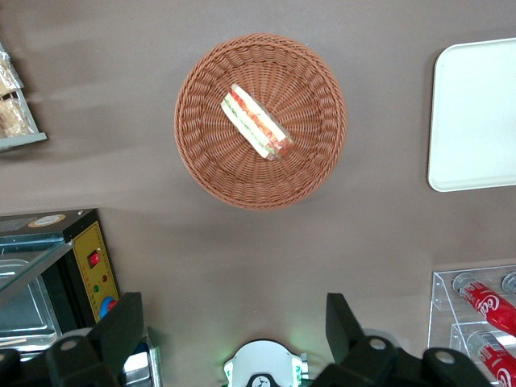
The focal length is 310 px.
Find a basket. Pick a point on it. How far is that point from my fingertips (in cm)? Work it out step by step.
Where the fingertips would meet: at (236, 297), depth ≈ 16.3 cm
Basket: at (202, 154), depth ≈ 58.2 cm
Ahead = object depth − fingertip depth = 58.2 − 16.3 = 41.9 cm
Right of the fingertips ≈ -9.5 cm
Down from the fingertips ≈ -13.3 cm
Distance = √(ahead² + right² + down²) = √(41.9² + (-9.5)² + (-13.3)²) = 45.0 cm
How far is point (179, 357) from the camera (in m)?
0.754
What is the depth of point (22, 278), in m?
0.432
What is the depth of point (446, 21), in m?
0.532
